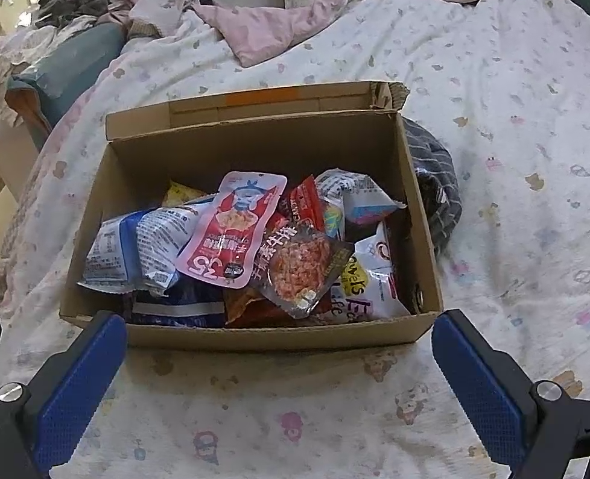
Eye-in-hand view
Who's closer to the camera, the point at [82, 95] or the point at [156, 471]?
the point at [156, 471]

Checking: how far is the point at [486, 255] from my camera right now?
13.2 inches

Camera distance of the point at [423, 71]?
23.9 inches

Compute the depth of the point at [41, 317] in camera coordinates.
13.8 inches

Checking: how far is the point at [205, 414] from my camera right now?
10.7 inches

